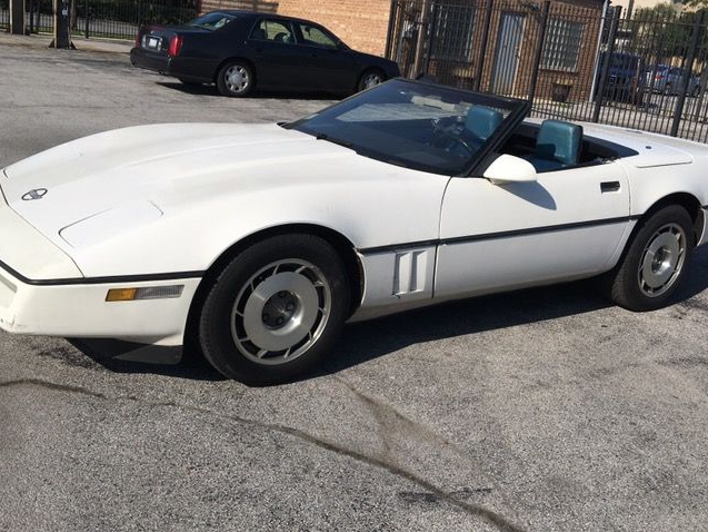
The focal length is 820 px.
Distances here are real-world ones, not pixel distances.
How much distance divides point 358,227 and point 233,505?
1.39 meters

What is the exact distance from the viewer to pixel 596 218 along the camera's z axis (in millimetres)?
4620

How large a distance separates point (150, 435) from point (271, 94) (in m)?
12.9

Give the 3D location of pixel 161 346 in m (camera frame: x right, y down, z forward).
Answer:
(-0.79, 0.33, 3.38)

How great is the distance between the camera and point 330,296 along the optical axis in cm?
369

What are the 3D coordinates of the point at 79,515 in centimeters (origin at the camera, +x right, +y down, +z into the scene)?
(-89, 81, 268)

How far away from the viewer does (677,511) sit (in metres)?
3.08

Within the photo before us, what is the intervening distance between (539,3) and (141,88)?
13.1 metres

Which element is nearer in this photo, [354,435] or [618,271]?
[354,435]

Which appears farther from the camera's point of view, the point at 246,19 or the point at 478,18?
the point at 478,18

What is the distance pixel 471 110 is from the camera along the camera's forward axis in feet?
15.1

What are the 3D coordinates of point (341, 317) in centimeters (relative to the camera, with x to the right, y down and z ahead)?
(-6, 24, 376)

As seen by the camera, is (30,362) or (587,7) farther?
(587,7)

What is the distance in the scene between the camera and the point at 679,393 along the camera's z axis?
4115mm

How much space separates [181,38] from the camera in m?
13.4

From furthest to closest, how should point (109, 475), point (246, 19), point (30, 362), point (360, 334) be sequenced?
1. point (246, 19)
2. point (360, 334)
3. point (30, 362)
4. point (109, 475)

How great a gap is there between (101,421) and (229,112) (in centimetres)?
958

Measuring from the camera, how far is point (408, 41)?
66.2 ft

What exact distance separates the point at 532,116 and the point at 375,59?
137 inches

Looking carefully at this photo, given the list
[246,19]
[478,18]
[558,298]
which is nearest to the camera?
[558,298]

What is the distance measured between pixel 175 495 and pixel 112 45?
74.5ft

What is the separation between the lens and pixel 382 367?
13.2 ft

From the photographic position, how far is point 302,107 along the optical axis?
14.2 meters
